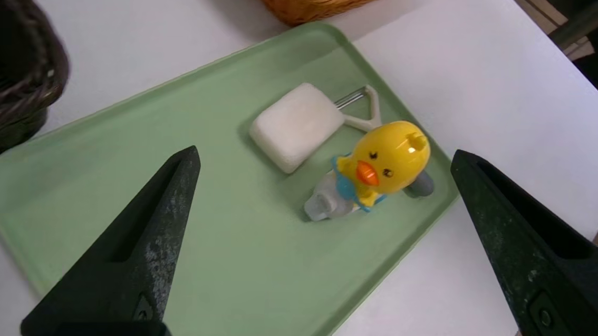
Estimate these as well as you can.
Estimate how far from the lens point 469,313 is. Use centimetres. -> 33.9
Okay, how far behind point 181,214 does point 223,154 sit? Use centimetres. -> 21.6
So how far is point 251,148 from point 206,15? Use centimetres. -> 16.8
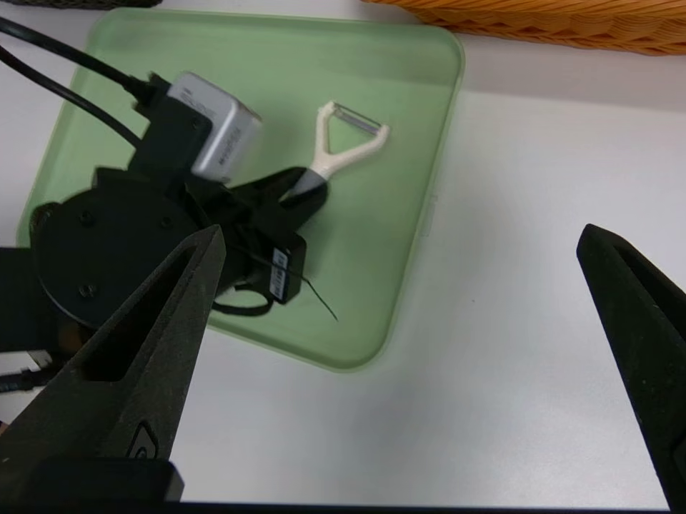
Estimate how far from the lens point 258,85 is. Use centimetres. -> 40.5
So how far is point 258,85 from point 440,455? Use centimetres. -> 32.9
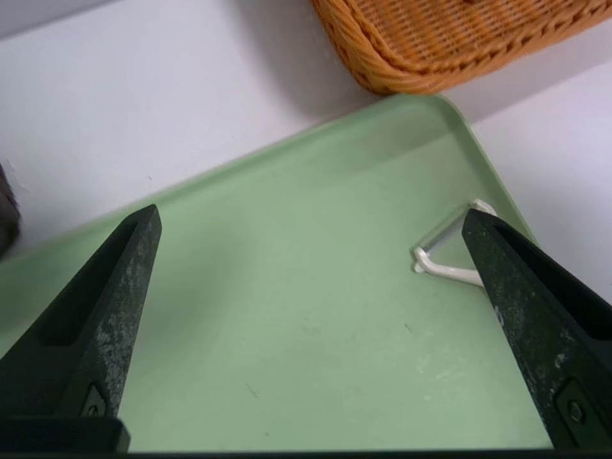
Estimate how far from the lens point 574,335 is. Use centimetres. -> 8.0
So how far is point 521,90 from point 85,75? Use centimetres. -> 34.4
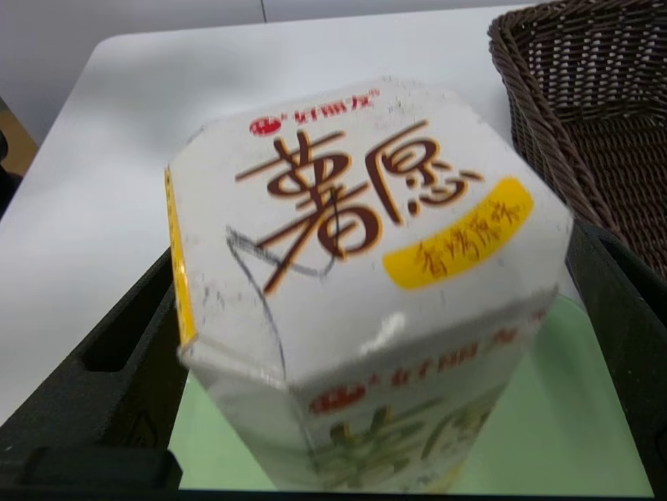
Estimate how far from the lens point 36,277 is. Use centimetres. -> 34.2
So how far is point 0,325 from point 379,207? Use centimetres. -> 34.8
